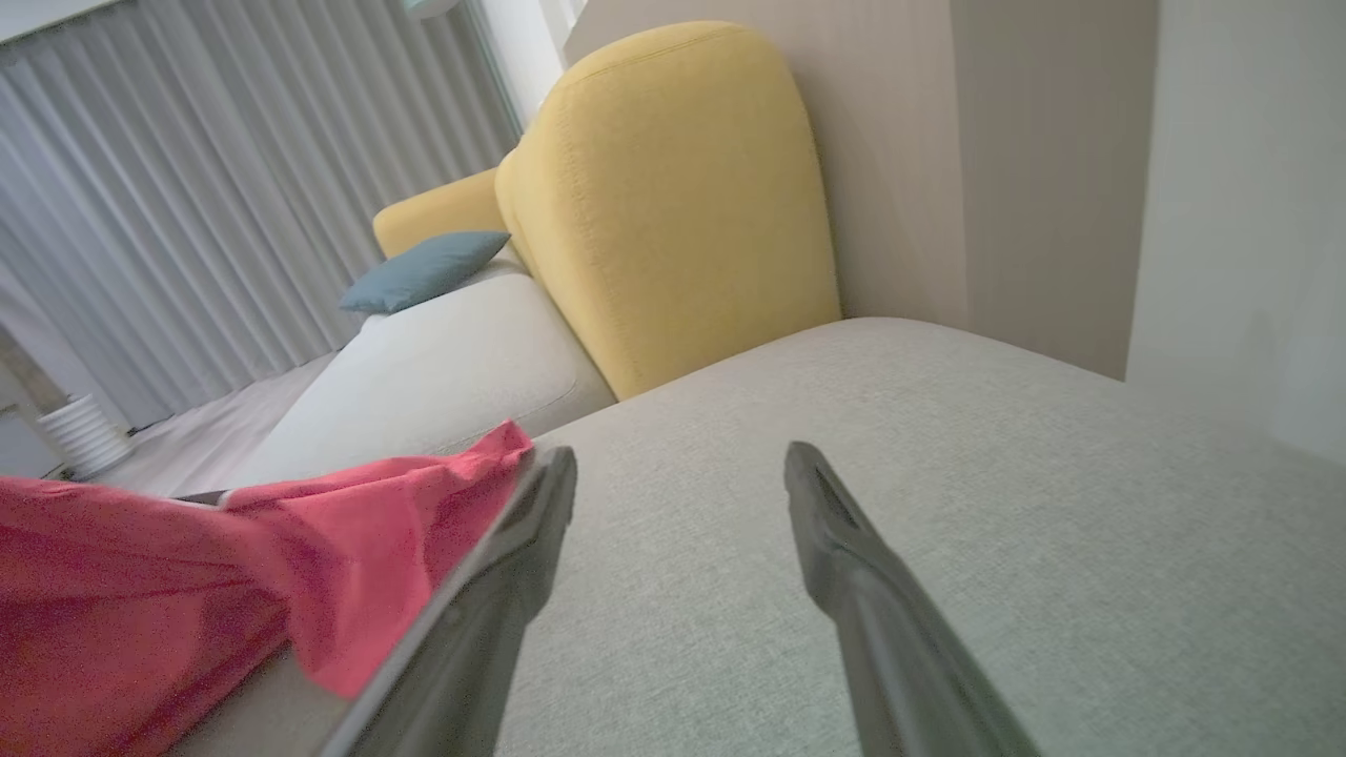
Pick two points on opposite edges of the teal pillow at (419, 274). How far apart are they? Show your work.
Physical span ≈ 51.8 cm
Edge pixels: (354, 310), (498, 232)
Apparent span = √((498 - 354)² + (310 - 232)²) = 164 px
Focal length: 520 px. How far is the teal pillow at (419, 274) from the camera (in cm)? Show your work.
Distance = focal length × physical span / apparent span = 520 × 51.8 / 164 = 164.2 cm
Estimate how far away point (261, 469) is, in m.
0.678
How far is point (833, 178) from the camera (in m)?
0.609
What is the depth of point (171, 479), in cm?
204.9
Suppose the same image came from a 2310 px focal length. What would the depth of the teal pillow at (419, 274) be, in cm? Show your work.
Distance = focal length × physical span / apparent span = 2310 × 51.8 / 164 = 729.6 cm
